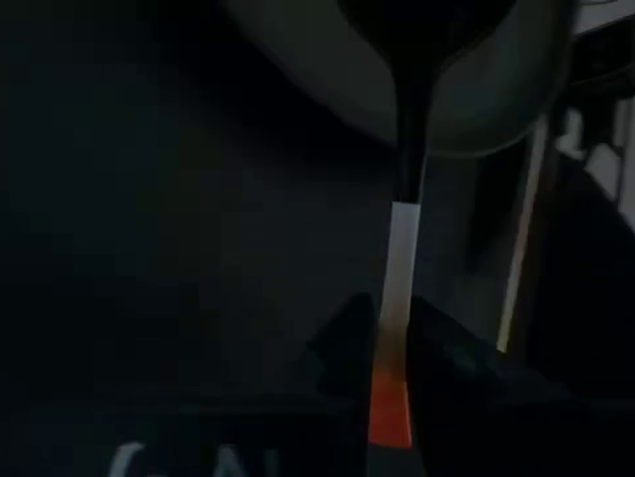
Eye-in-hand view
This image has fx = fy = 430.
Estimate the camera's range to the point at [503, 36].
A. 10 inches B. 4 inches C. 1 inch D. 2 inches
A
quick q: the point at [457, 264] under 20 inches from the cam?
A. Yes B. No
A
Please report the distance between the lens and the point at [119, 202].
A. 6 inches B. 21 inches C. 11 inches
A
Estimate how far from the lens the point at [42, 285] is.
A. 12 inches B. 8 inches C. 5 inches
C
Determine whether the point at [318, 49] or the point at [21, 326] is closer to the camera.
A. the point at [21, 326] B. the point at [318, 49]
A
